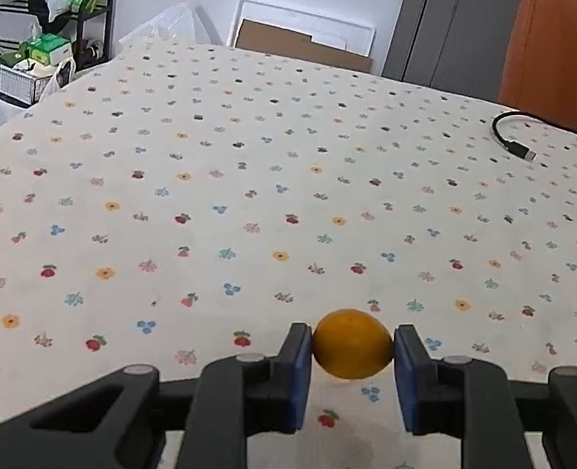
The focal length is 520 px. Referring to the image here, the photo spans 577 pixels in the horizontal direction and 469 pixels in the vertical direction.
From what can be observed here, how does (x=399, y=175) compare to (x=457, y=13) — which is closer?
(x=399, y=175)

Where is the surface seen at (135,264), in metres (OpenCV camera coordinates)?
(-0.069, 0.013, 0.223)

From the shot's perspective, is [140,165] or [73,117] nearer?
[140,165]

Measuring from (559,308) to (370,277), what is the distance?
106mm

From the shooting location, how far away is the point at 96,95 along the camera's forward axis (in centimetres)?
35.3

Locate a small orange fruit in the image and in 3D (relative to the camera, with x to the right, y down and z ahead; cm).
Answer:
(352, 345), at (1.7, 3.1, 13.9)

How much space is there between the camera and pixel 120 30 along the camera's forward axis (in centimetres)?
174.0

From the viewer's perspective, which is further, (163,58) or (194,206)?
(163,58)

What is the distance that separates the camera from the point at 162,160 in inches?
11.70

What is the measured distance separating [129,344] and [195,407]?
0.373 feet

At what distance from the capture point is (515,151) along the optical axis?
40.6 cm

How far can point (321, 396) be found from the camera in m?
0.183

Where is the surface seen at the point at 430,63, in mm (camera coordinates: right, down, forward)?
(475, -582, 1627)

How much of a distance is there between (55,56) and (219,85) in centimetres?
131.9

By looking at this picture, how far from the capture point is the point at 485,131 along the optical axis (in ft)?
1.432

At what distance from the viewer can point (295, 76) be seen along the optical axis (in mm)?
456

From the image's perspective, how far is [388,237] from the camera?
0.898 feet

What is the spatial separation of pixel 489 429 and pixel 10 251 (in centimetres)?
21.3
